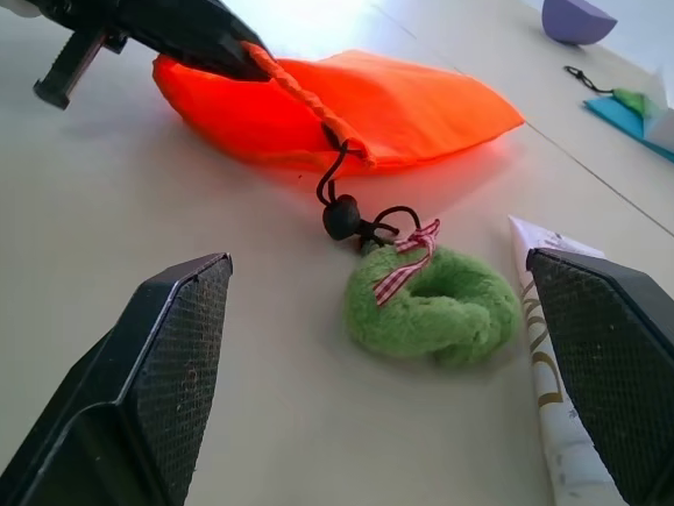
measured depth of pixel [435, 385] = 16.5cm
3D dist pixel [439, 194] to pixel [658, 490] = 20.7cm
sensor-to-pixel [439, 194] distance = 26.1cm
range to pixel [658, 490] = 6.5cm
